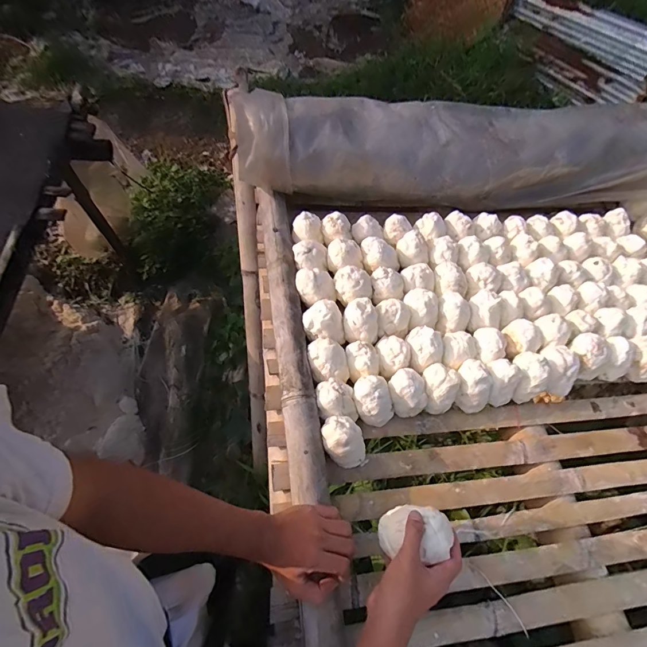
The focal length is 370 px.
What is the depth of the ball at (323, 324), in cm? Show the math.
Endpoints: (323, 299), (323, 338)
True size ≈ 7.6 cm
Size in pixels = 338 - 299 = 39 px
Distance = focal length · true size / size in pixels = 370 · 7.6 / 39 = 72.1 cm
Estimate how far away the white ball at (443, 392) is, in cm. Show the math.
Endpoints: (439, 363), (439, 414)
True size ≈ 9.7 cm
Size in pixels = 414 - 363 = 51 px
Distance = focal length · true size / size in pixels = 370 · 9.7 / 51 = 70.4 cm
